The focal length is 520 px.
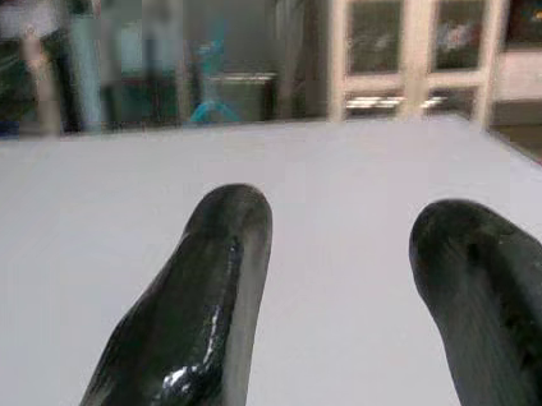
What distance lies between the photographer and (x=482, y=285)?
0.238ft

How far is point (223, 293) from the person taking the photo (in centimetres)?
6.7

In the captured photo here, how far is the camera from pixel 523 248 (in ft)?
0.237

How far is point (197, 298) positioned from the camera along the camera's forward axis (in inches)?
2.57

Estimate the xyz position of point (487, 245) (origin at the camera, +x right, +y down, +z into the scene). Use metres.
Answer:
(0.032, 0.006, 0.075)

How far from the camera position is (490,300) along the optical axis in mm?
70

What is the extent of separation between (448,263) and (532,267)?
18 mm

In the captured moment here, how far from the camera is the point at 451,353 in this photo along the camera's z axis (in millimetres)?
89

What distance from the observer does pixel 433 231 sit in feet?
0.299

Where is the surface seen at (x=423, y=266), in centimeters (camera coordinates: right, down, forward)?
(2.9, 1.2, 9.7)

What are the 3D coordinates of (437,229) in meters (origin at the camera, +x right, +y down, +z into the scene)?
(0.030, 0.005, 0.090)

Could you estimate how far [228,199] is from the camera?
89 mm

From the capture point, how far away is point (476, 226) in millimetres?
80
